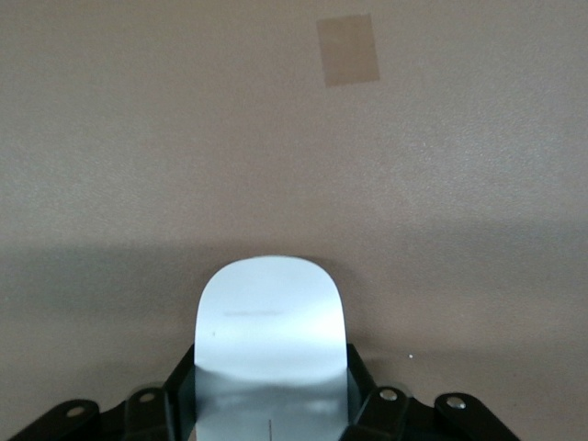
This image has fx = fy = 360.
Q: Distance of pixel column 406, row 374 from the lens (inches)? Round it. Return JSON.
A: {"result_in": 6}
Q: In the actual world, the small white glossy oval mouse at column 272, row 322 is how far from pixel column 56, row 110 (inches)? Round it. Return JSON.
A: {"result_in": 5}
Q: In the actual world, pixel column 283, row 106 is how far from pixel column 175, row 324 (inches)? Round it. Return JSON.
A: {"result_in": 4}
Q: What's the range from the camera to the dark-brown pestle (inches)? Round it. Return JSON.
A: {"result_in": null}
